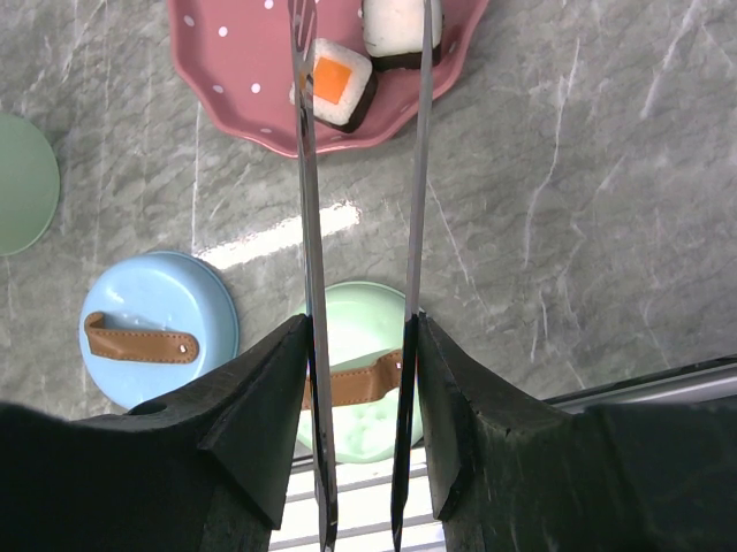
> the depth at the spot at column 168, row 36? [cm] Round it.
31 cm
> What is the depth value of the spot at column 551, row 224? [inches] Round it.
10 in
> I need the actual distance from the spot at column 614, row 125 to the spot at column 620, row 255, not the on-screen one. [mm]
73 mm
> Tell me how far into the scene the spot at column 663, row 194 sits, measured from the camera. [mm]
249 mm
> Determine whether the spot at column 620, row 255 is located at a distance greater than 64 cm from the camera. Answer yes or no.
no
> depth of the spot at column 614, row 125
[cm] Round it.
25 cm
